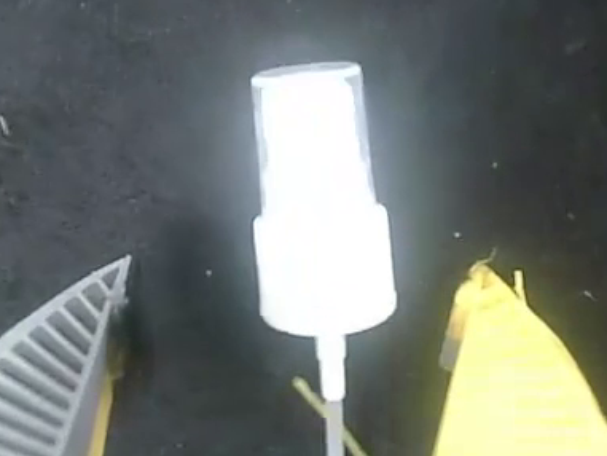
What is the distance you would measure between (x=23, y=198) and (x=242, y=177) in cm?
3.9

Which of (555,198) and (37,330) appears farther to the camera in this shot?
(555,198)

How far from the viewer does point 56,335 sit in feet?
0.34

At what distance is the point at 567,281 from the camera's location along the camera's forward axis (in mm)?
140

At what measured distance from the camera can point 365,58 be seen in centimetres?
12.1

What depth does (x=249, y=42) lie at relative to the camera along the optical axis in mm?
118

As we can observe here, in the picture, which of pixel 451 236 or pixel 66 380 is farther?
pixel 451 236

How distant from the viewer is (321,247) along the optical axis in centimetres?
11.0

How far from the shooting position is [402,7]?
0.389 ft

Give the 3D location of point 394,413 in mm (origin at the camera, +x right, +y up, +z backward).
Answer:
(17, -36, -147)

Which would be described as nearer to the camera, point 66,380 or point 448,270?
point 66,380

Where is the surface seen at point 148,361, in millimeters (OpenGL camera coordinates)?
(-30, -26, -138)

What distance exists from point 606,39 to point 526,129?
0.062 feet

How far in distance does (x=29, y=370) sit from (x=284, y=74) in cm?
5.8

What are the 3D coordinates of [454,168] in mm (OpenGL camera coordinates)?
(26, 10, -130)

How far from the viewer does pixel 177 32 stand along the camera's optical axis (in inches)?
4.58

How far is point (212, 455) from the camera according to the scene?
0.15 meters

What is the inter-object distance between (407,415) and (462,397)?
0.05 m

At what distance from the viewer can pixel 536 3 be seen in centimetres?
12.2

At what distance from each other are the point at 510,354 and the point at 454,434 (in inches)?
0.83
